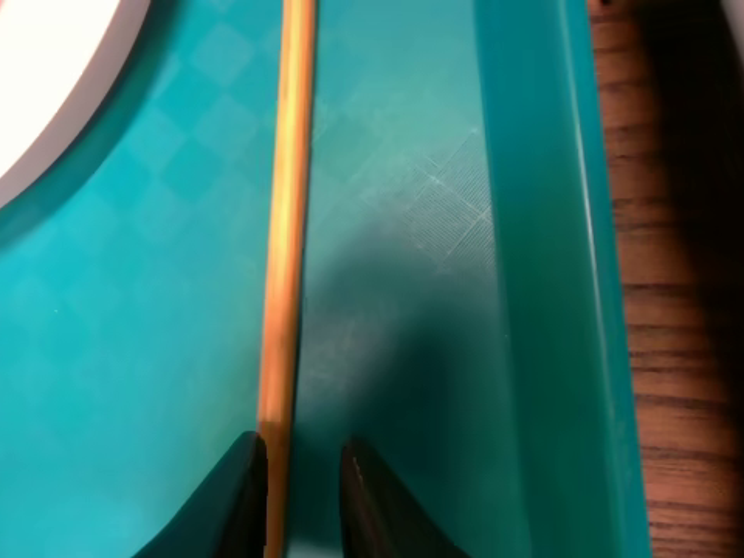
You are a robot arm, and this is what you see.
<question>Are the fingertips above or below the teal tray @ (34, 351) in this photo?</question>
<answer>Below</answer>
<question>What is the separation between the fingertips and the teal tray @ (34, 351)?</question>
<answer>About 0.074 m</answer>
